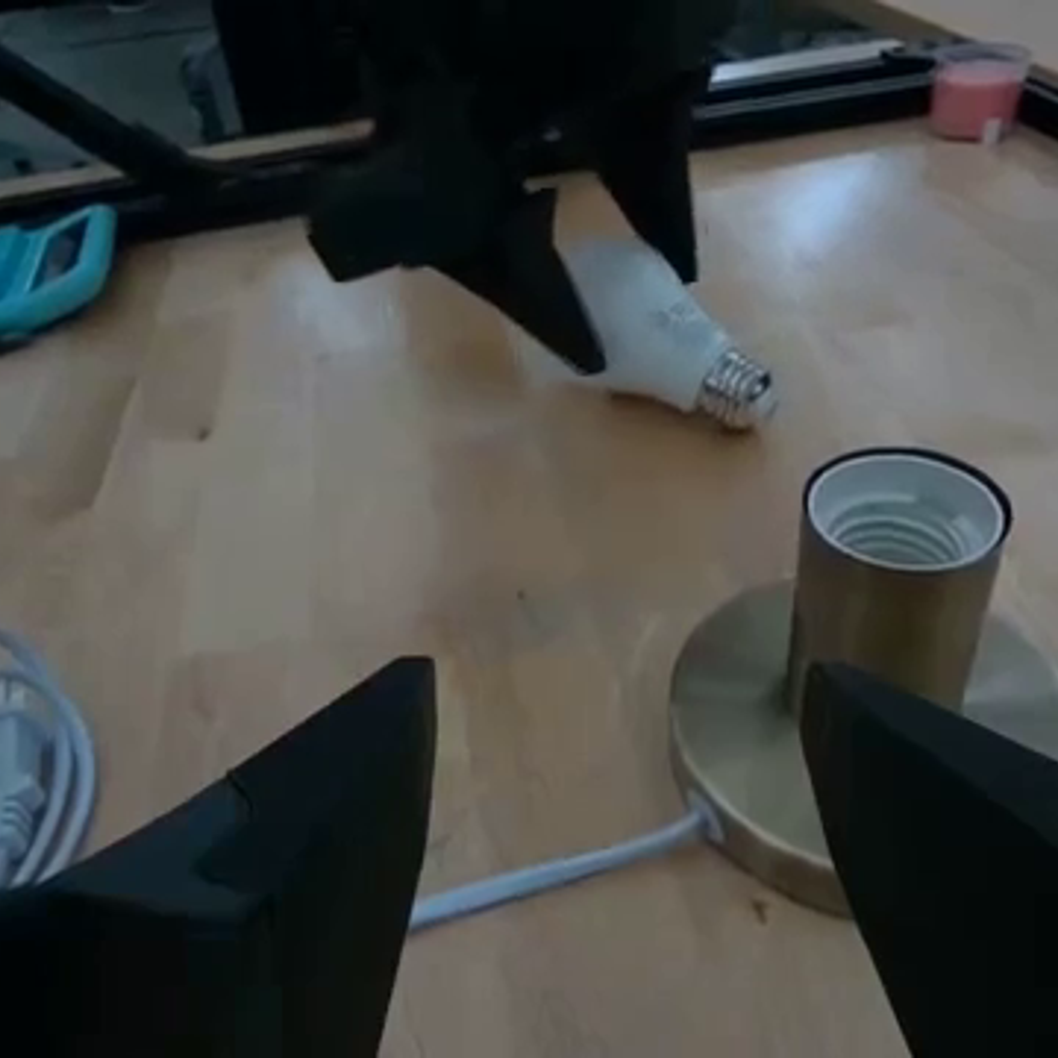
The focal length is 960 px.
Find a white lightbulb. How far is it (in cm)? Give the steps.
Pixel: (677, 362)
Edge pixels: (569, 254), (723, 424)
Span in the image = sqrt((723 - 569)^2 + (424 - 254)^2) = 229 px
Real span ≈ 8.6 cm
Distance from the camera = focal length * real span / span in the image = 960 * 8.6 / 229 = 36.1 cm
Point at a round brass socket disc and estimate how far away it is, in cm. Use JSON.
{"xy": [730, 721], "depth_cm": 24.1}
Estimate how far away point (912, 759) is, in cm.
8.2
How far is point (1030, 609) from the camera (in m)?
0.275
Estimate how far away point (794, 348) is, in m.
0.404
